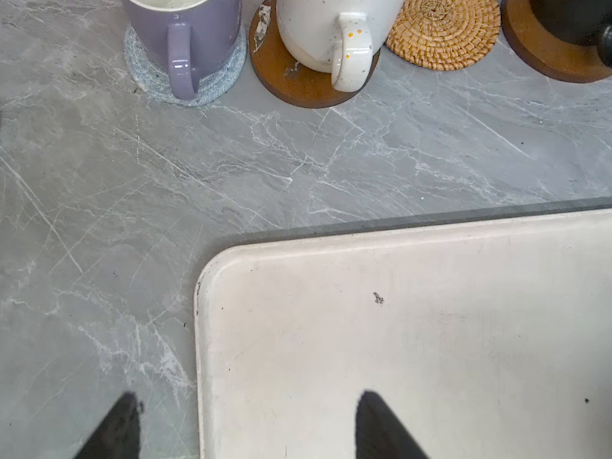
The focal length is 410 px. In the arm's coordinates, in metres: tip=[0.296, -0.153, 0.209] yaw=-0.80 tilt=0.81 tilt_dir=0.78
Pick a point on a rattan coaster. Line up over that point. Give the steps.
Rattan coaster: at (443, 35)
Where the gripper would land: (252, 365)
Error right in the picture ≈ 0.161 m
Error up in the picture ≈ 0.241 m
Picture right, in the arm's axes = (cos(yaw), sin(yaw)) = (cos(-0.80), sin(-0.80)) = (0.697, -0.717)
Picture up, in the arm's axes = (-sin(yaw), cos(yaw)) = (0.717, 0.697)
Move = error right × picture right + error up × picture up = 0.161 × (0.697, -0.717) + 0.241 × (0.717, 0.697) = (0.285, 0.053) m
Goal = tip + move = (0.296, -0.153) + (0.285, 0.053) = (0.581, -0.100) m
Length of the move = √(0.285² + 0.053²) = 0.290 m
Already lined up (within 0.02 m)? 0.290 ≥ 0.02, so no
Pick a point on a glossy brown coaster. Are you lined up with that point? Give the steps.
Glossy brown coaster: at (302, 86)
Where the gripper would land: (252, 365)
Error right in the picture ≈ 0.040 m
Error up in the picture ≈ 0.194 m
Picture right, in the arm's axes = (cos(yaw), sin(yaw)) = (cos(-0.80), sin(-0.80)) = (0.697, -0.717)
Picture up, in the arm's axes = (-sin(yaw), cos(yaw)) = (0.717, 0.697)
Move = error right × picture right + error up × picture up = 0.040 × (0.697, -0.717) + 0.194 × (0.717, 0.697) = (0.167, 0.107) m
Goal = tip + move = (0.296, -0.153) + (0.167, 0.107) = (0.463, -0.046) m
Length of the move = √(0.167² + 0.107²) = 0.198 m
Lined up (within 0.02 m)? 0.198 ≥ 0.02, so no
